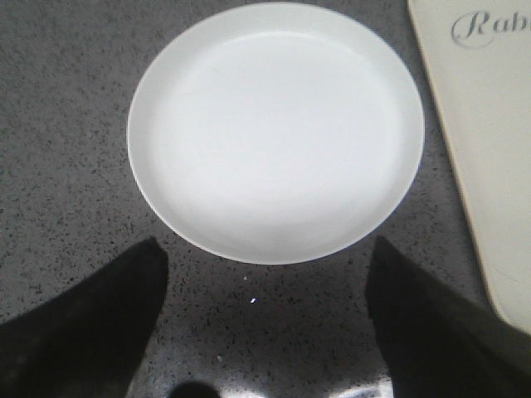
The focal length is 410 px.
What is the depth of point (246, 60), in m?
0.29
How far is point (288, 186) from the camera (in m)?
0.26
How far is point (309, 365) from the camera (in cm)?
21.9
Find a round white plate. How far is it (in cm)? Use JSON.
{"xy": [275, 133], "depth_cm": 27.0}
